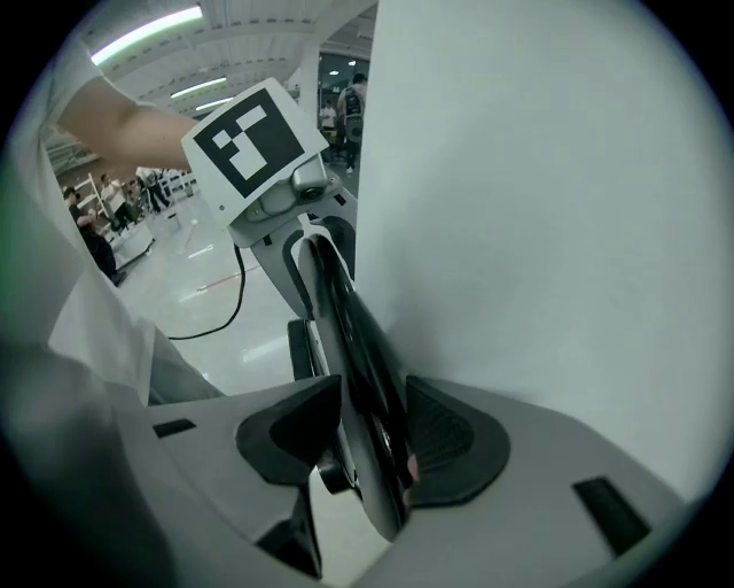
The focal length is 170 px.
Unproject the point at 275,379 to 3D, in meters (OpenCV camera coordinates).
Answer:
(-0.581, 0.541, 0.932)

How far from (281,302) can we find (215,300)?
68.5cm

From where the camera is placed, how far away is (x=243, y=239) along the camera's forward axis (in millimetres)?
120

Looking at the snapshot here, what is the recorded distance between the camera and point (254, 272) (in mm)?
1484

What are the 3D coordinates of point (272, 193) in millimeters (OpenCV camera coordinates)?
(-73, -74, 110)

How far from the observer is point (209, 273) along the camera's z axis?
1416 mm

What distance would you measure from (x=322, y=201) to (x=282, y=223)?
0.039 metres

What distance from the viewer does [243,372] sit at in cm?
95.2

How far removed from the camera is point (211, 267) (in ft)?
4.842

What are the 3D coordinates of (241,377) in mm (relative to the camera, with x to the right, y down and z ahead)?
(-856, 569, 936)

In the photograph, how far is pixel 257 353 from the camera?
3.317ft

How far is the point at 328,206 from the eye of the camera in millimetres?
142

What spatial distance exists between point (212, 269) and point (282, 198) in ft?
6.847

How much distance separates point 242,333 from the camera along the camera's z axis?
3.624 feet

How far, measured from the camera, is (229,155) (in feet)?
0.256
